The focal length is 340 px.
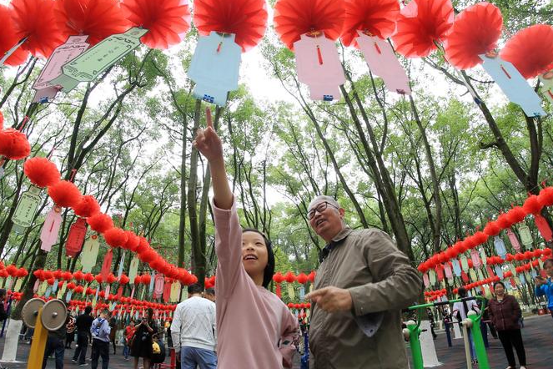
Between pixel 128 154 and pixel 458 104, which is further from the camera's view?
pixel 128 154

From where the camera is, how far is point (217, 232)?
1357 mm

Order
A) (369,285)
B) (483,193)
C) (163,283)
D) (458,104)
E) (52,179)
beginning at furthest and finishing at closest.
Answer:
(483,193), (458,104), (163,283), (52,179), (369,285)

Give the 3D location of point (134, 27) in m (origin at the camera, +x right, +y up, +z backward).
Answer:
(-1.30, 1.43, -3.17)

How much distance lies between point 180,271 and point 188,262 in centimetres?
2086

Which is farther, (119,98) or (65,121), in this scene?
(65,121)

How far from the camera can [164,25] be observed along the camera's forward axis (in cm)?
325

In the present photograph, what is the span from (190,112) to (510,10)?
10.7 meters

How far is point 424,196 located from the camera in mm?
14578

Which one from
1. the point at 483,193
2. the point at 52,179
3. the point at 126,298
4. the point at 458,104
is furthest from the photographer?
the point at 483,193

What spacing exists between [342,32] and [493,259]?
1290cm

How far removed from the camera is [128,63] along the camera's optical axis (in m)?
11.7

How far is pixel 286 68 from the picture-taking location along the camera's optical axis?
13487mm

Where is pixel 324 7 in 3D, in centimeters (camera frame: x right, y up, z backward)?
(42, 153, -305)

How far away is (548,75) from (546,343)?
8.52m

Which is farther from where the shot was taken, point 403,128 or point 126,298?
point 126,298

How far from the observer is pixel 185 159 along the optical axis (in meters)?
13.2

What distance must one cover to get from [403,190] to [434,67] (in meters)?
10.5

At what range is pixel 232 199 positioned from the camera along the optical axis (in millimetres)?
1461

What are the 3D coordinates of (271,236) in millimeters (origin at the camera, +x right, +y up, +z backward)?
(-431, -4365, -27570)

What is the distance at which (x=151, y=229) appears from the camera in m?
21.9

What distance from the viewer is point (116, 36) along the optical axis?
9.83ft

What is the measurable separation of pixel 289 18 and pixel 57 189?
162 inches
